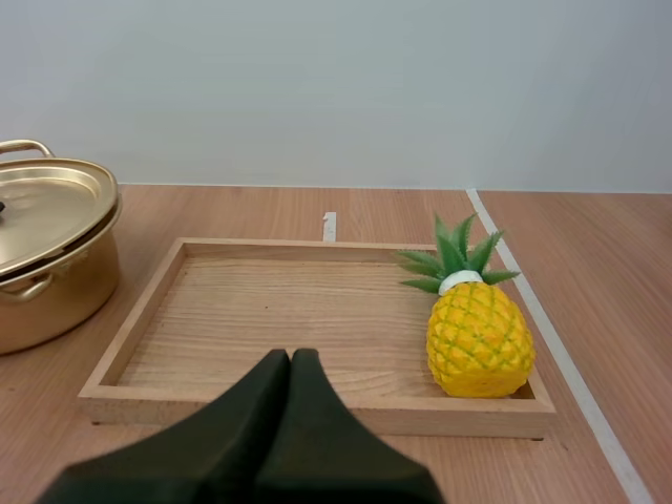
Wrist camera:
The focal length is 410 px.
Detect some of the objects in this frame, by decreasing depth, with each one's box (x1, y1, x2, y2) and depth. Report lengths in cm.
- wooden tray: [80, 238, 554, 438]; 30.2 cm
- gold metal pot: [0, 141, 122, 354]; 25.0 cm
- yellow toy pineapple: [399, 215, 536, 398]; 20.9 cm

